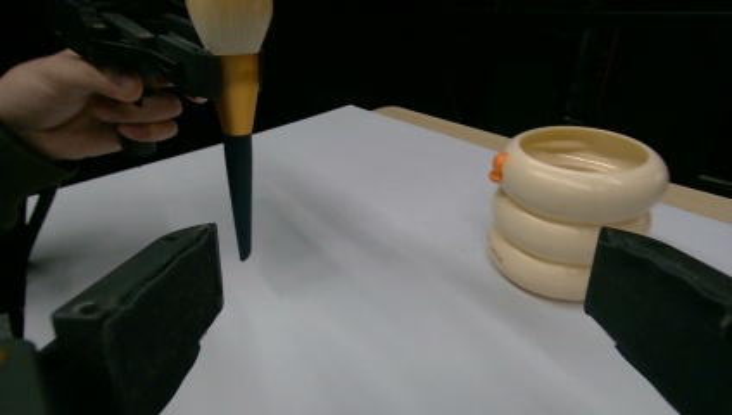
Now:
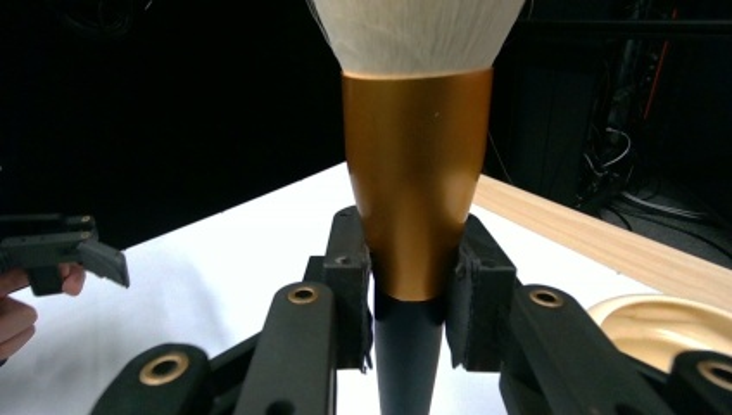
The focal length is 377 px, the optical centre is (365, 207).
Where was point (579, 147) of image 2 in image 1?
hidden
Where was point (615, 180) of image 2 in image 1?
hidden
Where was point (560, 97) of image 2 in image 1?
[522, 85]
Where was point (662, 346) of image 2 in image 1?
[567, 167]
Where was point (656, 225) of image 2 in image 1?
hidden
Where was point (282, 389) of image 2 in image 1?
on the gripper
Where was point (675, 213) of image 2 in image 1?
hidden
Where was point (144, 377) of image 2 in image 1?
on the gripper
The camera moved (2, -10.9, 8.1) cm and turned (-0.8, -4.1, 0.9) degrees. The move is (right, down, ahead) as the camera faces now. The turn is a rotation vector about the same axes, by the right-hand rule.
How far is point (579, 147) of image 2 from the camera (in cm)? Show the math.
Same point in image 1: hidden, so can't triangulate
Depth ≈ 121.0 cm
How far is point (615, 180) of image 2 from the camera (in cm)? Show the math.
Same point in image 1: hidden, so can't triangulate
Depth ≈ 144.7 cm
